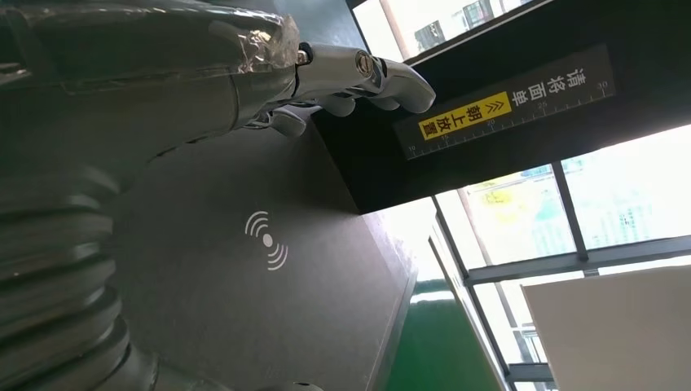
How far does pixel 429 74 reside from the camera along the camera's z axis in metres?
0.360
